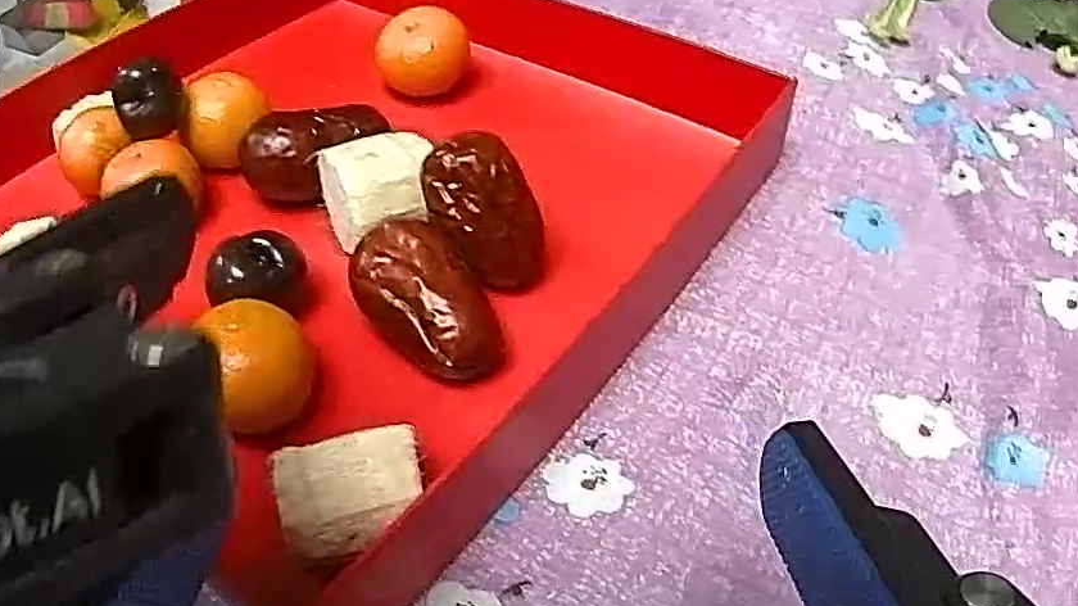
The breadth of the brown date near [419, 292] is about 2.9cm.
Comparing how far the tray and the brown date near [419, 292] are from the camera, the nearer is the brown date.
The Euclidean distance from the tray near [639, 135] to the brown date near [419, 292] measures 12.9cm.
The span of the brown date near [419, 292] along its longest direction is 4.7cm.
